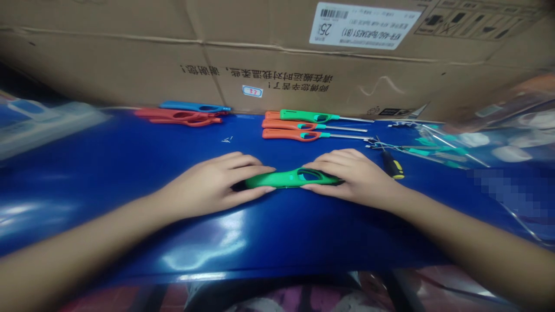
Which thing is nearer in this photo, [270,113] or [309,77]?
[309,77]

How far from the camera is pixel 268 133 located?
1.004ft

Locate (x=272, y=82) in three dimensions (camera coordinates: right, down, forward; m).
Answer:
(-0.019, -0.200, 0.287)

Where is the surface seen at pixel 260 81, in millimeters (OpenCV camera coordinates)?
(-43, -201, 283)

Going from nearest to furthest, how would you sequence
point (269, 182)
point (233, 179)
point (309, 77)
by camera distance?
1. point (233, 179)
2. point (269, 182)
3. point (309, 77)

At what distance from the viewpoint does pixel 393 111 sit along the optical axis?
0.382 m

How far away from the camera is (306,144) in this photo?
0.315m

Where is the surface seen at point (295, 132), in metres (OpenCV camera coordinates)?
(0.031, -0.070, 0.318)

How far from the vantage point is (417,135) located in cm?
39.4

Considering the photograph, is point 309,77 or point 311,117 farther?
point 311,117

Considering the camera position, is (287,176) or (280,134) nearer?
(287,176)

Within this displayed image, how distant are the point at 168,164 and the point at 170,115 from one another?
139 millimetres

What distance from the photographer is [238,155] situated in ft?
0.669

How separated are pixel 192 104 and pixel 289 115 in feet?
0.732

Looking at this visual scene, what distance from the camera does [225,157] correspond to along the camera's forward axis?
0.634 ft

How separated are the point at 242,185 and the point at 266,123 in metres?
0.196

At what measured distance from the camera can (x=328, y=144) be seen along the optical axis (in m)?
0.323

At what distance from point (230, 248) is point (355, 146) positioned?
0.355 metres

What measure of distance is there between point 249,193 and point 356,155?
0.596ft

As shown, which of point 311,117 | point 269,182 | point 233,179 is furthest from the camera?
point 311,117

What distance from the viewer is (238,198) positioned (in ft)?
0.590

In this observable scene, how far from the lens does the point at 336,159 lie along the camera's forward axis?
0.676 ft

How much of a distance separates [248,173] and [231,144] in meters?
0.155
